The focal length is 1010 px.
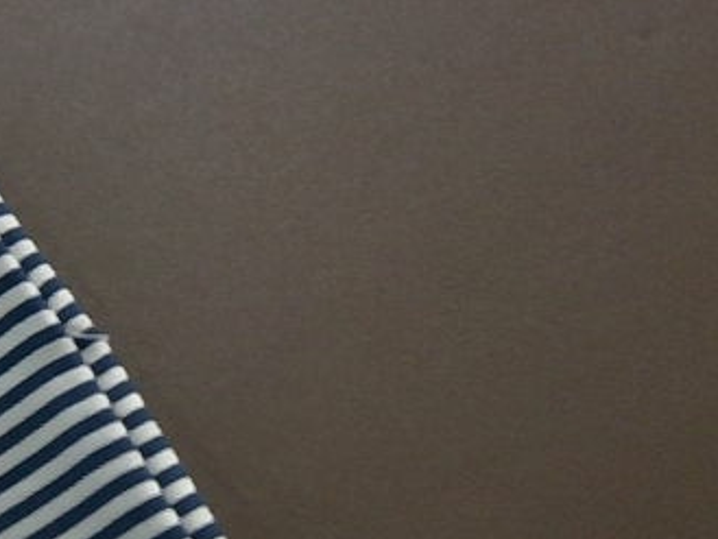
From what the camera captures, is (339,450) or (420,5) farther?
(420,5)

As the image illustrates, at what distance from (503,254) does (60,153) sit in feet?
0.298

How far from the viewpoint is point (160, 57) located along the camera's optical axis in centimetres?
20.8

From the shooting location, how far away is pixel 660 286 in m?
0.196

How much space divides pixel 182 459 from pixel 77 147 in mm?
68

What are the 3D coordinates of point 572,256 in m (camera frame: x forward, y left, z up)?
(0.197, -0.040, 0.002)

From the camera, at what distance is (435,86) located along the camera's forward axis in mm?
205

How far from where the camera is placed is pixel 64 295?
0.628 feet

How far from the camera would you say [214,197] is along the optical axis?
200 millimetres

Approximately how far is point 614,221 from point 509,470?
0.051 metres

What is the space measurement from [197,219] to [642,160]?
0.086 metres

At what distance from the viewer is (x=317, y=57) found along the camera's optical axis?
20.7 cm

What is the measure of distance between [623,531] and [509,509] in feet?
0.066

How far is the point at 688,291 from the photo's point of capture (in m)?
0.196

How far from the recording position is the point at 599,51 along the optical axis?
0.678 feet

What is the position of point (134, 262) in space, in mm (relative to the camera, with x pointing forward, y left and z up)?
(197, 45, 1)

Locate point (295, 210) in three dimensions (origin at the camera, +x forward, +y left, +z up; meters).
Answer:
(0.200, 0.013, 0.012)

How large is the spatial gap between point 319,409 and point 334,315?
0.060 feet

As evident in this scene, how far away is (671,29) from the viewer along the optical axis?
20.8 centimetres
